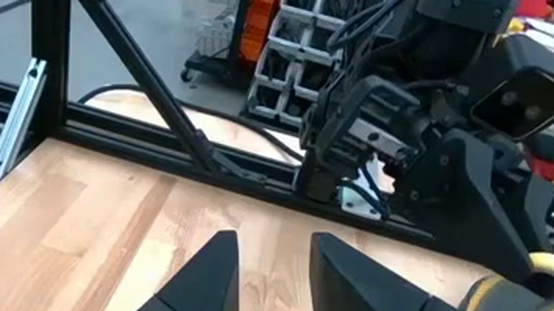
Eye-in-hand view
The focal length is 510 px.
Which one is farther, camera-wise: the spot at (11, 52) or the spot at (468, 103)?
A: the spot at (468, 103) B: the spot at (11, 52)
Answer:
B: the spot at (11, 52)
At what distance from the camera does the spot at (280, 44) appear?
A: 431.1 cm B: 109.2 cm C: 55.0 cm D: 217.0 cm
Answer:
D: 217.0 cm
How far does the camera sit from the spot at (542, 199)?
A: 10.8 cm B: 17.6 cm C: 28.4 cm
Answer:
C: 28.4 cm
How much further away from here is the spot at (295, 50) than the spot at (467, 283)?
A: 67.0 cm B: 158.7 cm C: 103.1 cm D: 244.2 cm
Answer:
B: 158.7 cm
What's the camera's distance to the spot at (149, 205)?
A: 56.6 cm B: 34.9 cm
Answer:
A: 56.6 cm
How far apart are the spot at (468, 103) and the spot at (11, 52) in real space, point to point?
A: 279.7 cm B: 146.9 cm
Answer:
A: 279.7 cm
